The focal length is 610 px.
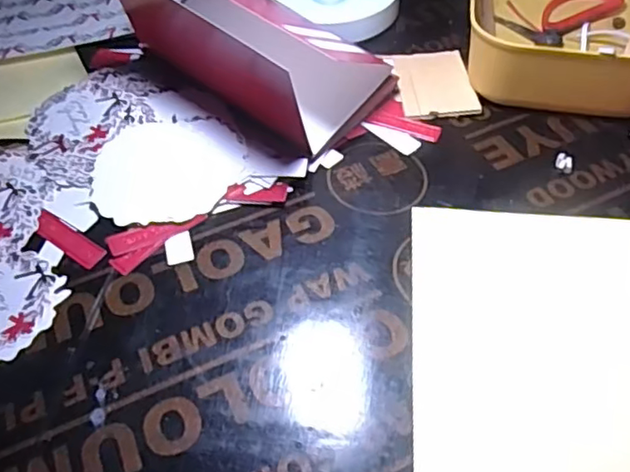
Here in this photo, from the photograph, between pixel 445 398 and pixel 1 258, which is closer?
pixel 445 398

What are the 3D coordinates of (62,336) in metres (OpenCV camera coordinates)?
(-0.136, 0.054, 0.324)

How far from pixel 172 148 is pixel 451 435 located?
239 mm

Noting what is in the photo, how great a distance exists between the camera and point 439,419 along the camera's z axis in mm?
295

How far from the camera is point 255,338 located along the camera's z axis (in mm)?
321

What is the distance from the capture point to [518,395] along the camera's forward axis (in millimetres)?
306

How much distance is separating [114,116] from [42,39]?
0.15 metres

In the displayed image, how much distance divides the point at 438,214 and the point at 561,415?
129mm

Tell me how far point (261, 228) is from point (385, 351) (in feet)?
0.35

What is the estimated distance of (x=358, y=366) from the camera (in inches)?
12.19

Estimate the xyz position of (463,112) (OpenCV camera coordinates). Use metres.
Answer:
(0.103, -0.086, 0.425)

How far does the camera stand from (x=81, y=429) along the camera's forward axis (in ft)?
0.96

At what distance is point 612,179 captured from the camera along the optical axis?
38.4 cm

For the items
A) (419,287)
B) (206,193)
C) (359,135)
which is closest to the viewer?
(419,287)

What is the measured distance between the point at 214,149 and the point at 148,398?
0.17 meters

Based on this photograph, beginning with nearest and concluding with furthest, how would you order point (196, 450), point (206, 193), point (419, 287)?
point (196, 450), point (419, 287), point (206, 193)

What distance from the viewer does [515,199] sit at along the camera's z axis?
378mm

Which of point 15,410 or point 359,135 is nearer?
point 15,410

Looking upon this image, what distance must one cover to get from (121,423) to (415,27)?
0.38 metres

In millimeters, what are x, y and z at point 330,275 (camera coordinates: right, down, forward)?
(9, 22, 344)

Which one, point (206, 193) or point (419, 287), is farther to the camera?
point (206, 193)

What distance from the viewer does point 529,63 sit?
0.39m

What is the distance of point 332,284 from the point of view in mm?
341
